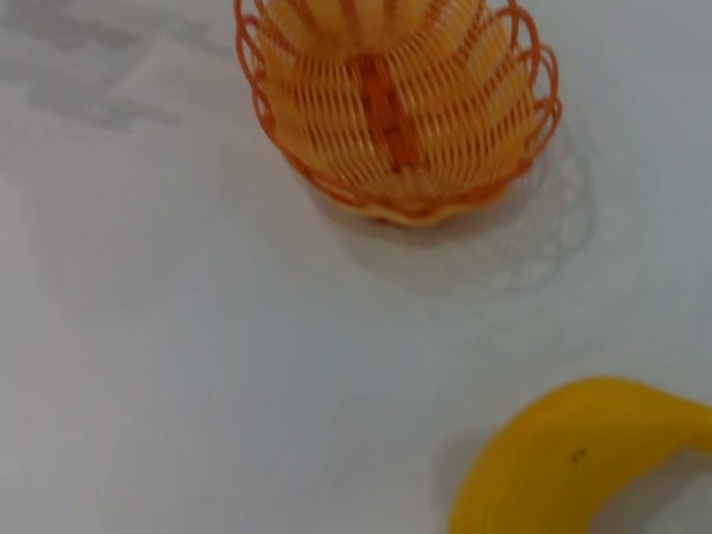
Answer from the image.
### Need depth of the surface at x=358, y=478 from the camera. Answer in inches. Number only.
8.7

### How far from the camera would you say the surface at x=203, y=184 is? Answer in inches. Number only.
11.7

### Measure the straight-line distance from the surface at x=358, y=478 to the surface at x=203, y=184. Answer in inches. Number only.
5.8

